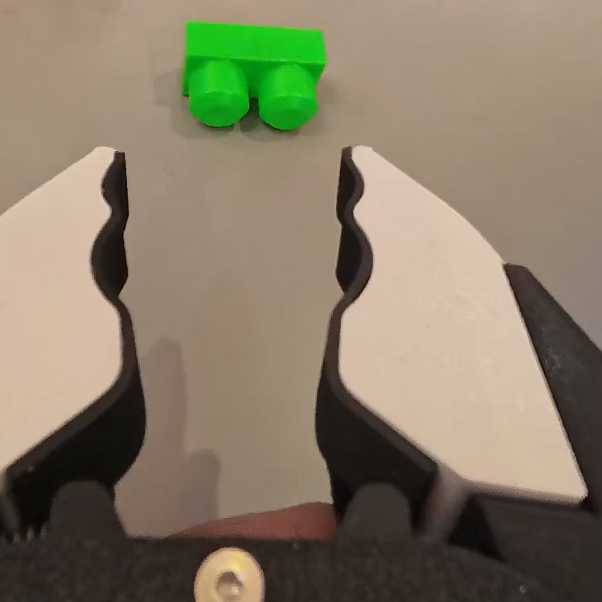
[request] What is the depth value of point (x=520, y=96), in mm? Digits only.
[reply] 311
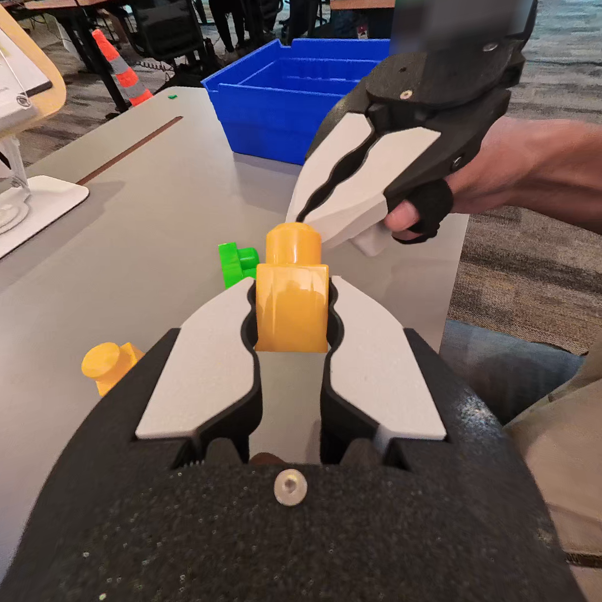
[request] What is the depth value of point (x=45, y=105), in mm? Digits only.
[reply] 337
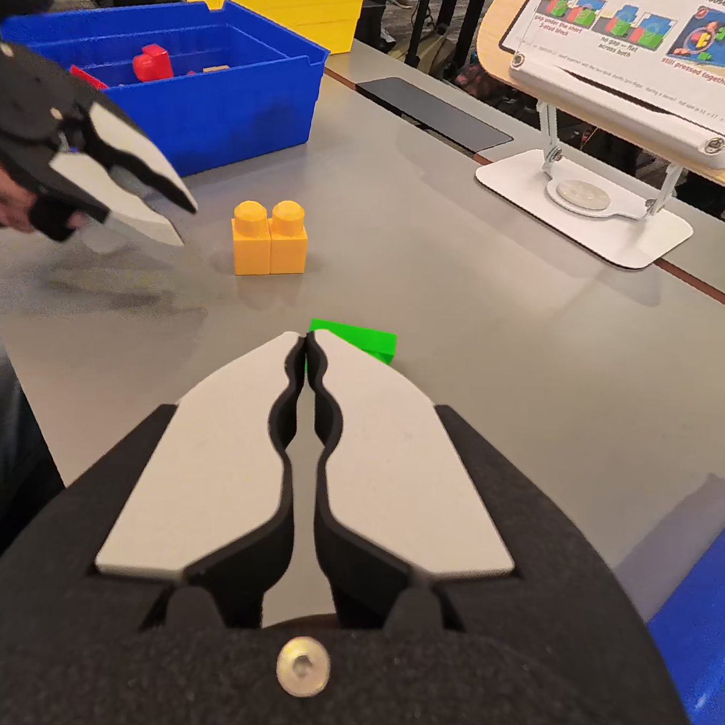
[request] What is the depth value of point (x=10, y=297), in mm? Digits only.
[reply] 316
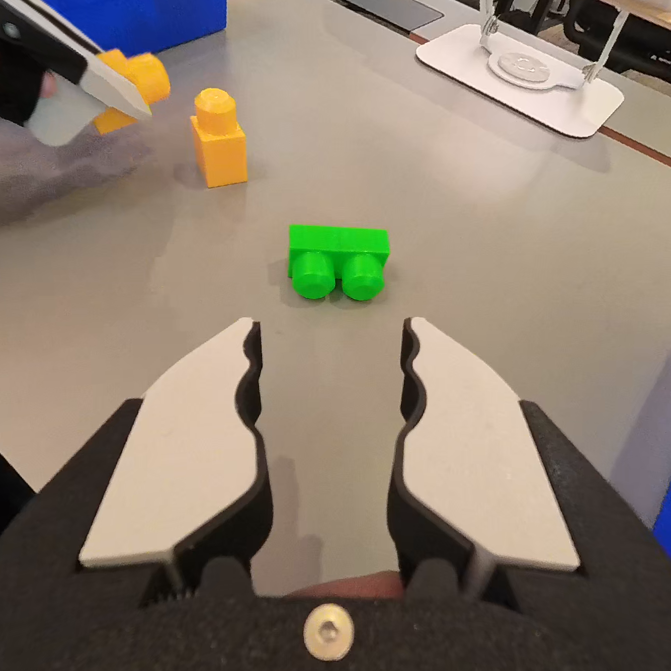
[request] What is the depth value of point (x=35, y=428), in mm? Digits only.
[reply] 199
